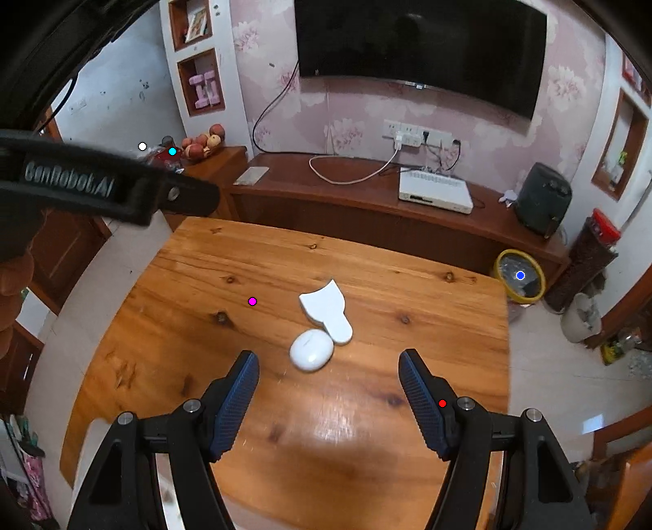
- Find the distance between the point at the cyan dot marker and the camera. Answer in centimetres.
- 96.6cm
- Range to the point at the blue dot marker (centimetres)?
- 84.2cm
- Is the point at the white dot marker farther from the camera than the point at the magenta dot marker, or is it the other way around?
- The point at the white dot marker
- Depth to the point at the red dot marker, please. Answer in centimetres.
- 7.5cm
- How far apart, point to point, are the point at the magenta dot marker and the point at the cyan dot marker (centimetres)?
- 117.4cm
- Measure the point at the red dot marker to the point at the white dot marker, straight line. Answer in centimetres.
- 273.9cm
